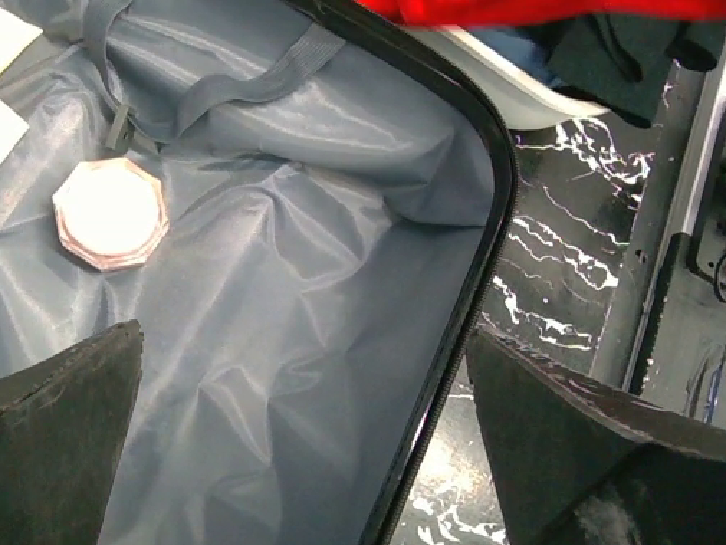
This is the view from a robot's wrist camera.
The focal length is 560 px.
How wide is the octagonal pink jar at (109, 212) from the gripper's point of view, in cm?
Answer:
About 6.5 centimetres, judging by the image.
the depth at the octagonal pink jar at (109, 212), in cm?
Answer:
I'd say 33.5 centimetres.
